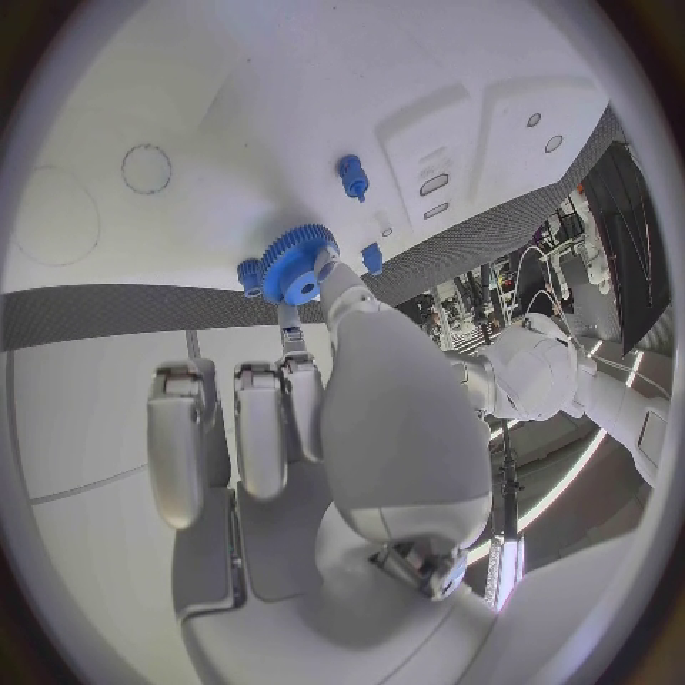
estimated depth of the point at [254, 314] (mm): 274
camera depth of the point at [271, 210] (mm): 104
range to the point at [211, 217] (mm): 87
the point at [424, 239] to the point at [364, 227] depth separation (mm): 52
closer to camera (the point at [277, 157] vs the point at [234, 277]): point at [277, 157]
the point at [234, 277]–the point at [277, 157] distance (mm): 103
